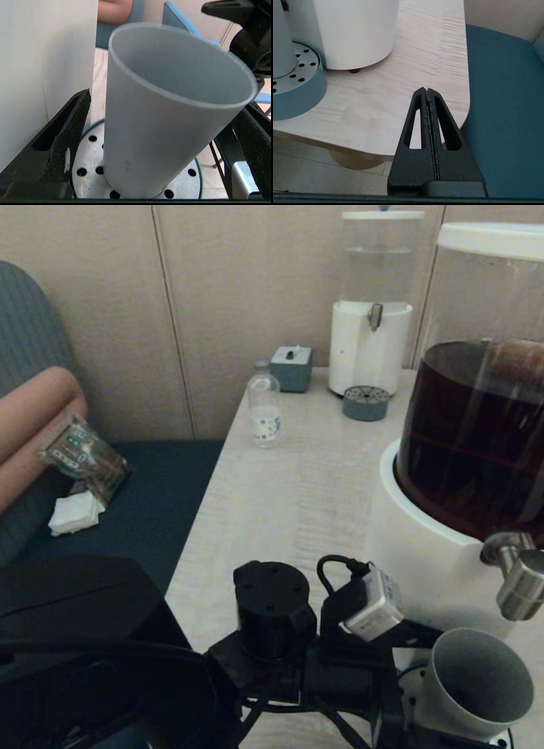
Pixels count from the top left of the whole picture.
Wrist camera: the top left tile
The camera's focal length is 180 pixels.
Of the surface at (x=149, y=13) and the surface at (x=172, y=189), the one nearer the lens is the surface at (x=172, y=189).
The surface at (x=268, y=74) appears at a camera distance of 33.3cm.
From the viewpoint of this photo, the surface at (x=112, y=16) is 94.9cm away.
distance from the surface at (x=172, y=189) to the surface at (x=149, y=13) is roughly 99.0cm
